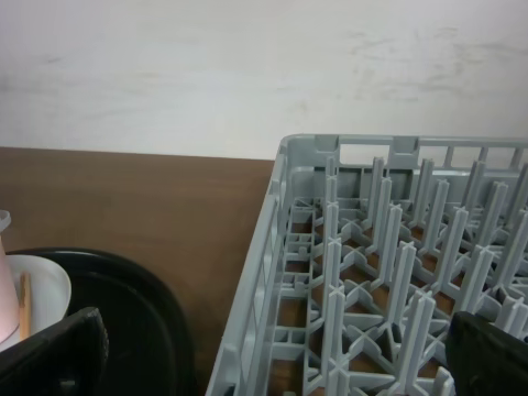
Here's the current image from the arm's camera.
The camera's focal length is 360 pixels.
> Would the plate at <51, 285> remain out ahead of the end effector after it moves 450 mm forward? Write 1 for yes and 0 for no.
0
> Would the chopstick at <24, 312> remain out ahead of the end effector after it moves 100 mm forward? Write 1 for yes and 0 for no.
1
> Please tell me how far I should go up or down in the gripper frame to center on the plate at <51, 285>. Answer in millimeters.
The gripper's vertical error to the plate at <51, 285>, expressed in its own frame, is 151 mm down.
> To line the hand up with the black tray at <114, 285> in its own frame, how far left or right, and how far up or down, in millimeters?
The gripper should go 162 mm to the left and 159 mm down.
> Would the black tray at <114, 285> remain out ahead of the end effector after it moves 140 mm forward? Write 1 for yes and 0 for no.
1
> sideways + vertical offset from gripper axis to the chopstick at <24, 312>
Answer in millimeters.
To line the gripper up with the chopstick at <24, 312> in its own frame, it should move 217 mm to the left and 148 mm down.
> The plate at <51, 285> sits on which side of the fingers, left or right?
My answer: left.
